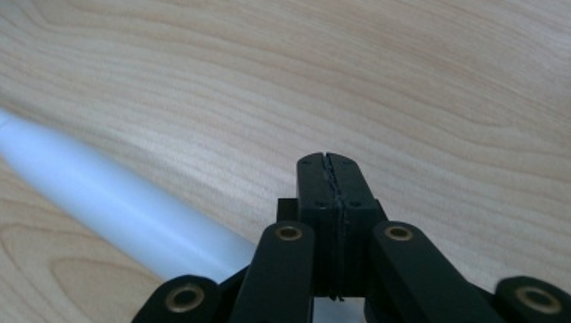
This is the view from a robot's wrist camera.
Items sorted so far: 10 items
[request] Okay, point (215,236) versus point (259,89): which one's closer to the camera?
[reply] point (215,236)
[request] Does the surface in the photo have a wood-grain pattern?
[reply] Yes, the surface has a wood-grain pattern.
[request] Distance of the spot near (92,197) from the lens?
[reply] 5.0 inches
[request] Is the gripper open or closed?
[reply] The gripper is closed.
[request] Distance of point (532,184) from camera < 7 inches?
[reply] yes
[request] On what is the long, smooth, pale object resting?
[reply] The long, pale object is resting on the light wooden surface.
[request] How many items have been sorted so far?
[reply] 10 items
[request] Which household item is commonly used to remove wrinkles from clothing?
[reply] A clothes iron
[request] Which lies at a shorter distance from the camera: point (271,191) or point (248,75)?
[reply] point (271,191)
